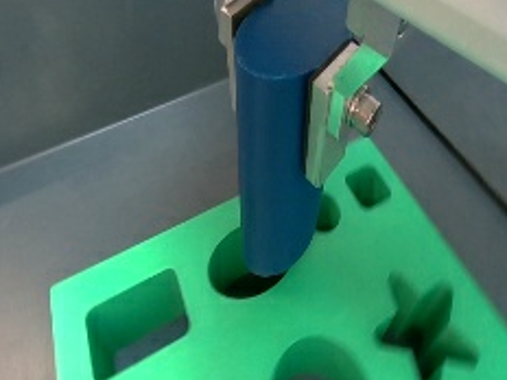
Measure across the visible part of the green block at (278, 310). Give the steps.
True size: about 25.2 cm
Edges: (53, 310), (492, 310)
Apparent size = 492 - 53 = 439 px
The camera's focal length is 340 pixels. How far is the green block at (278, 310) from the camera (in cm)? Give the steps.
Depth = focal length * true size / apparent size = 340 * 25.2 / 439 = 19.5 cm
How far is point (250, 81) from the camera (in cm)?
11.5
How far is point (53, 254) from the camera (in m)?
0.263
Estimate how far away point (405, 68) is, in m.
0.358
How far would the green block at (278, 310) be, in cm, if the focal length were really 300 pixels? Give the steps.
Depth = focal length * true size / apparent size = 300 * 25.2 / 439 = 17.2 cm
